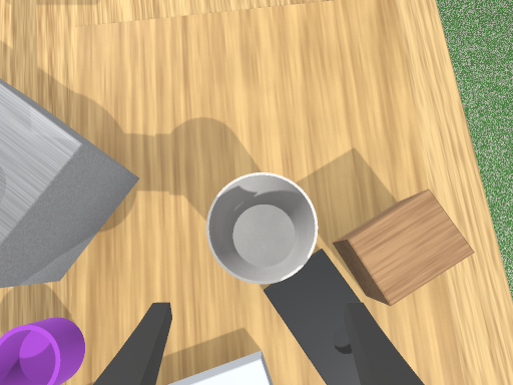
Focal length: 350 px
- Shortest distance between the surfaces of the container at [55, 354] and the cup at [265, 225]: 10.8 cm
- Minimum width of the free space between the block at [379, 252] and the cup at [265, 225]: 1.9 cm
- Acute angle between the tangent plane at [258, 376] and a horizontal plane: 0 deg
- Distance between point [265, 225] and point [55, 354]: 14.1 cm
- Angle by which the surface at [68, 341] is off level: 89 deg
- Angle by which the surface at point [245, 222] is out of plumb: 90 deg
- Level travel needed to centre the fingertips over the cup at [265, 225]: 3.3 cm
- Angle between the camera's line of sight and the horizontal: 79 deg
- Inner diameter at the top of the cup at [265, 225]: 5.0 cm
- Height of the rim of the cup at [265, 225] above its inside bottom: 6.5 cm
